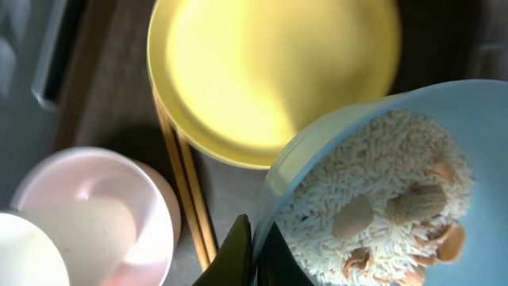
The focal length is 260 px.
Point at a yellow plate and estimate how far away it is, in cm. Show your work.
Location: (262, 63)
Edge pixels: (152, 84), (389, 84)
Span in pixels = 389 − 152 = 237 px
True span ≈ 18.5 cm
Depth = focal length × true span ÷ span in pixels = 260 × 18.5 ÷ 237 = 20.3 cm
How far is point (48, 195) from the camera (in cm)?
20.5
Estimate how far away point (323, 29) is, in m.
0.21
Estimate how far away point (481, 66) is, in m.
0.20
